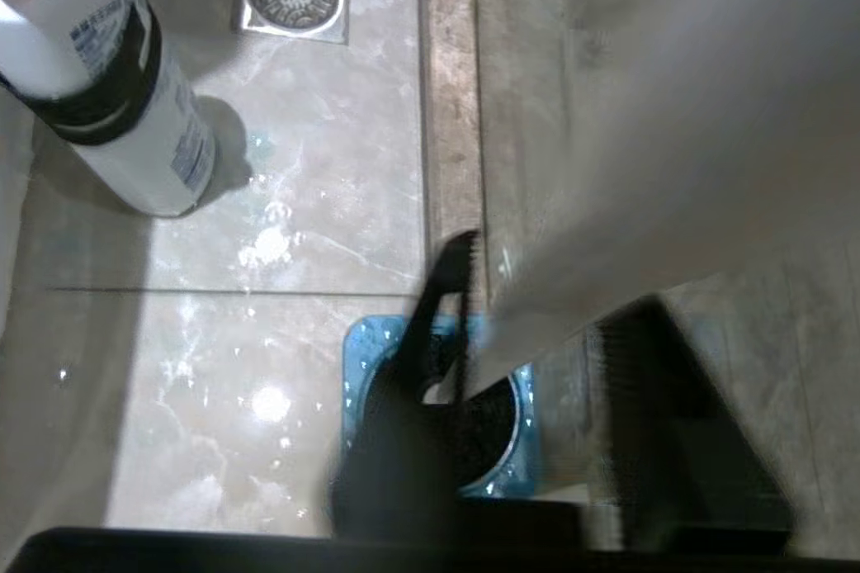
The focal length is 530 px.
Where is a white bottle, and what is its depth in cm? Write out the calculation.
Position in the image: (110, 101)
Opposite edges: (46, 123), (152, 9)
Apparent size = √((152 − 46)² + (123 − 9)²) = 156 px
Physical size ≈ 8.3 cm
Distance = focal length × physical size / apparent size = 530 × 8.3 / 156 = 28.2 cm
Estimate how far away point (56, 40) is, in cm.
23.1
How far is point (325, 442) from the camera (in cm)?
41.9
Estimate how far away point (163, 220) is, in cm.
42.0
